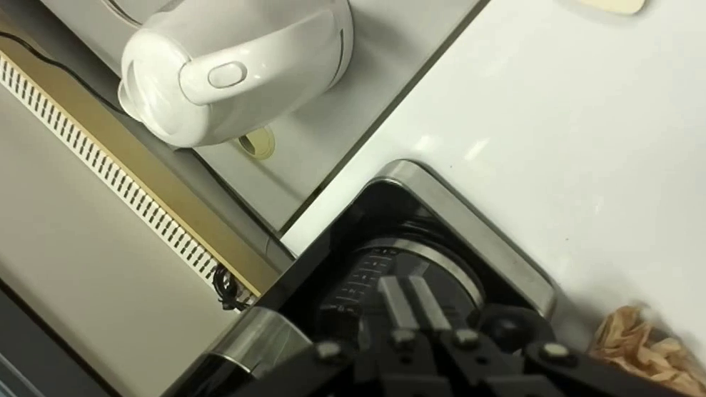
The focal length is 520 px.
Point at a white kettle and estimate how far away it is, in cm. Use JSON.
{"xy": [229, 59], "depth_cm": 43.1}
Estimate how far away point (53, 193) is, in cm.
72.5
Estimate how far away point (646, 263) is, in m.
0.403
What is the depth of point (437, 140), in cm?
44.8
